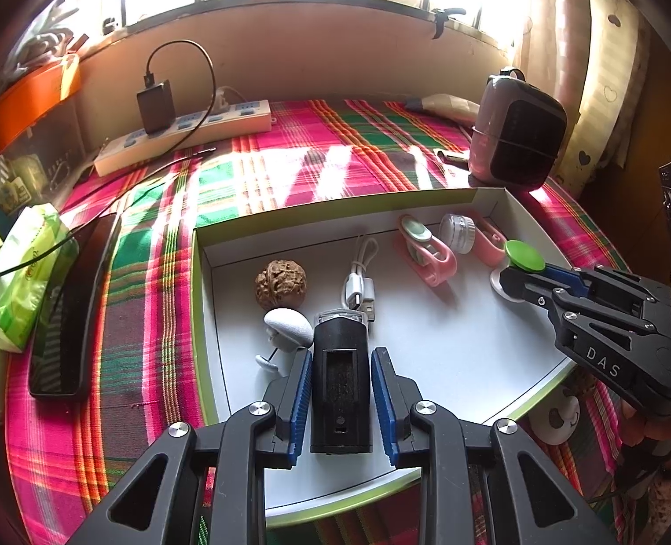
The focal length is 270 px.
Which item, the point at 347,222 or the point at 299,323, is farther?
the point at 347,222

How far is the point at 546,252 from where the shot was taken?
0.167 meters

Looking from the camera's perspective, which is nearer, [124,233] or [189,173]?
[124,233]

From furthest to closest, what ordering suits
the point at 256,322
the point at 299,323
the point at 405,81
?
the point at 405,81 > the point at 256,322 > the point at 299,323

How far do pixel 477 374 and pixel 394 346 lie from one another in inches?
2.07

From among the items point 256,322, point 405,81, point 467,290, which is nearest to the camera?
point 256,322

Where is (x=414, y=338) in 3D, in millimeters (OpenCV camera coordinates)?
(44, 36, 144)

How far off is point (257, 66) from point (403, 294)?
17.84 inches

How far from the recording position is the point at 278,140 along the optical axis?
0.934ft

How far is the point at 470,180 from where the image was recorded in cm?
26.6

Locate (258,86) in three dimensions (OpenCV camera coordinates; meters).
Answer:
(-0.135, -0.329, 0.383)

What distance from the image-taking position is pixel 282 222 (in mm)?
157

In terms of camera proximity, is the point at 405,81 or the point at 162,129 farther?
the point at 405,81

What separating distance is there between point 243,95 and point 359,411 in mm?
498

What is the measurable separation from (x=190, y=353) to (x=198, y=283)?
0.040m

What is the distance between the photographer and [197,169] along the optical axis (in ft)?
0.791

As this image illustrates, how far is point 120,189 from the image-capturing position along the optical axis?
22.5 centimetres

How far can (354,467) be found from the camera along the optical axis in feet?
0.327

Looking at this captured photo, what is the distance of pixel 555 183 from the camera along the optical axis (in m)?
0.334

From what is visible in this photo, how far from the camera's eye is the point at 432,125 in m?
0.378

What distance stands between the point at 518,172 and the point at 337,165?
0.202 m

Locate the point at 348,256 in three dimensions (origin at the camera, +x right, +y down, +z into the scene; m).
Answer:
(0.008, -0.011, 0.175)

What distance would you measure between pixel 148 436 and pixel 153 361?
43mm
